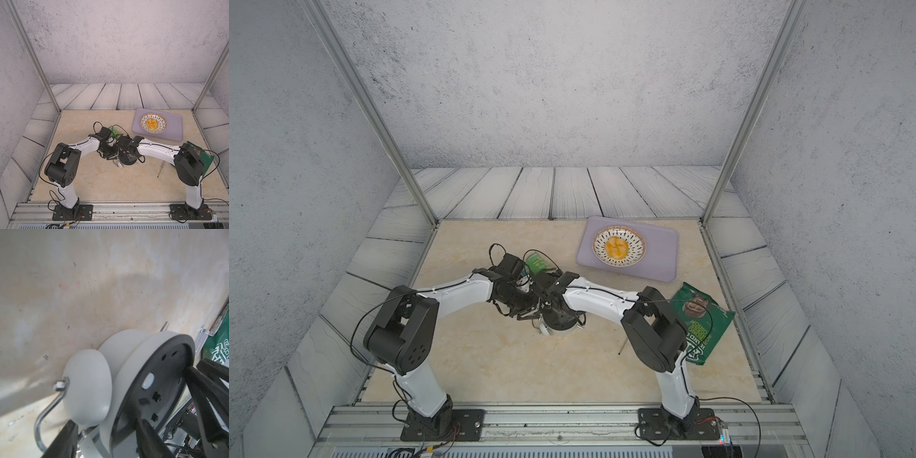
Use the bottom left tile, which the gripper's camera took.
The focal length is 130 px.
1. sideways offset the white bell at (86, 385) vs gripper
Estimate: 1.0 centimeters to the left.
